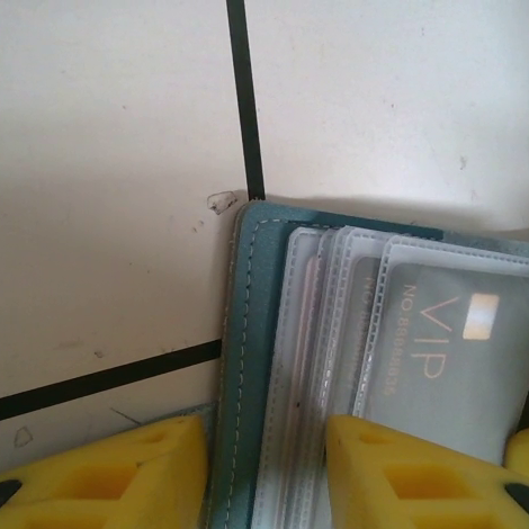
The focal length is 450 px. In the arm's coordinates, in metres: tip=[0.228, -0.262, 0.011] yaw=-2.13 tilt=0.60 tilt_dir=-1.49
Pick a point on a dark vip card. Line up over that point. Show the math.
Dark vip card: pixel (462, 331)
Where the gripper would land: (260, 434)
Offset right in the picture ~ 0.049 m
Offset up in the picture ~ 0.019 m
Picture right, in the arm's axes = (cos(yaw), sin(yaw)) = (cos(-2.13), sin(-2.13)) = (-0.531, -0.848)
Picture up, in the arm's axes = (-sin(yaw), cos(yaw)) = (0.848, -0.531)
Move = offset right * picture right + offset up * picture up = 0.049 * (-0.531, -0.848) + 0.019 * (0.848, -0.531) = (-0.010, -0.052) m
New position = tip + move = (0.228, -0.262) + (-0.010, -0.052) = (0.218, -0.314) m
Distance to move = sqrt((-0.010)**2 + (-0.052)**2) = 0.053 m
Lined up to begin with (within 0.02 m)? 0.053 >= 0.02, so no
